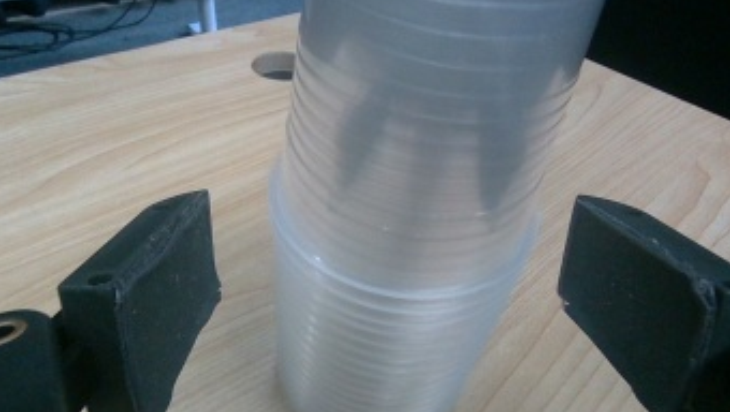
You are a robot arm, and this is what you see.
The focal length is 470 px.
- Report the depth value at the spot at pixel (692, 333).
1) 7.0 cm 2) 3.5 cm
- 1)
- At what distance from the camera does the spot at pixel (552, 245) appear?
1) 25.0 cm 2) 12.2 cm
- 1)
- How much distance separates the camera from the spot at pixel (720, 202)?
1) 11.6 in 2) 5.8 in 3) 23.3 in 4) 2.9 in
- 1)
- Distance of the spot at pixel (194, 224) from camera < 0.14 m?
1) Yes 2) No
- 1)
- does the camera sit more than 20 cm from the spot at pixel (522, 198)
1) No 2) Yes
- 1)
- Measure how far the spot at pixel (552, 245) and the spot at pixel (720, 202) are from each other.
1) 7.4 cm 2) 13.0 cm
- 2)
